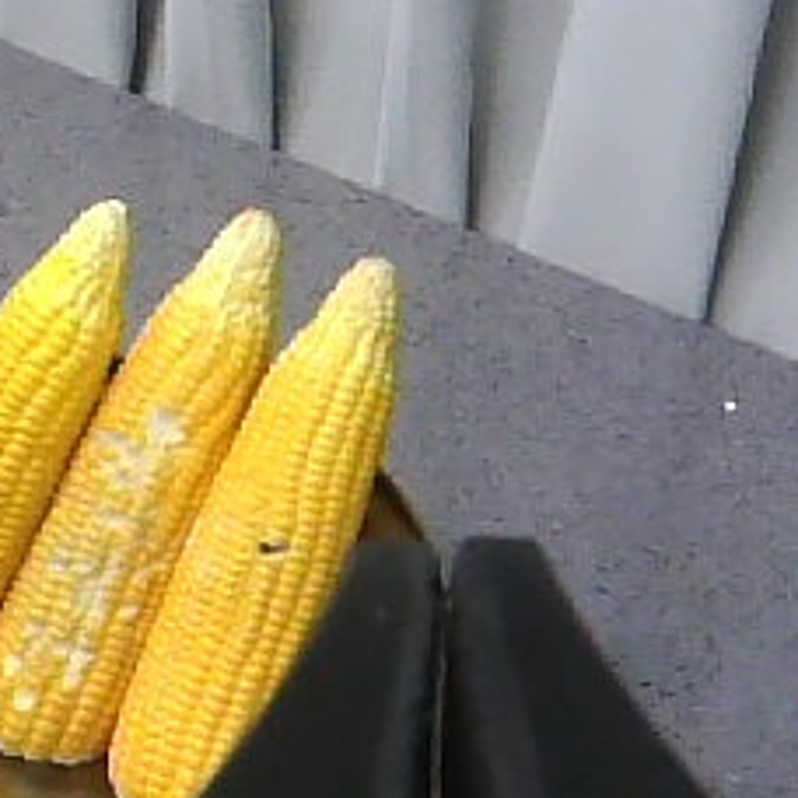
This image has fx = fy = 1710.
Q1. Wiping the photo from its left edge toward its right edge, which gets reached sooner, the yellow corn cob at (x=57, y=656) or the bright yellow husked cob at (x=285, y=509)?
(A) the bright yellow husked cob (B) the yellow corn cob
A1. (B) the yellow corn cob

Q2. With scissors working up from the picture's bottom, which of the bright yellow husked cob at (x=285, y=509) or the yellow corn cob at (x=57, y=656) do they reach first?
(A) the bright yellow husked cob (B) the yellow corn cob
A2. (B) the yellow corn cob

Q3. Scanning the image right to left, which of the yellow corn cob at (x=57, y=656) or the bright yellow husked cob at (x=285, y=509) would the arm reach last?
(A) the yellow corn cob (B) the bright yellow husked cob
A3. (A) the yellow corn cob

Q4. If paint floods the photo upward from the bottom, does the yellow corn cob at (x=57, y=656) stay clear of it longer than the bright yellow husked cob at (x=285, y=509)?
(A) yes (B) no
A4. (B) no

